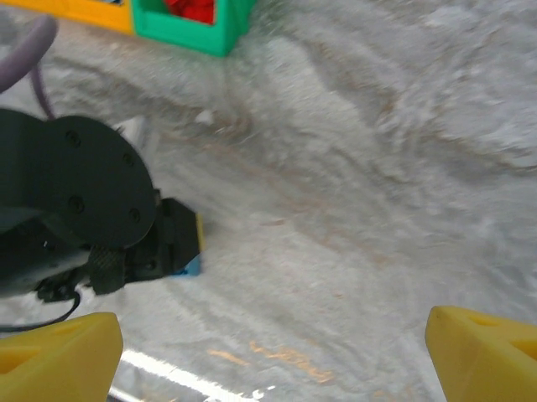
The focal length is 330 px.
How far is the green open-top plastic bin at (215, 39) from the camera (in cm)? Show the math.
Physical size ≈ 13.0 cm
Opposite edges: (135, 28), (247, 28)
Apparent size = 247 − 135 = 112 px
Depth = focal length × physical size / apparent size = 330 × 13.0 / 112 = 38.3 cm
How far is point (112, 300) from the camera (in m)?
0.33
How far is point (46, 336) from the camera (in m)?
0.07
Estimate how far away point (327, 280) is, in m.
0.30
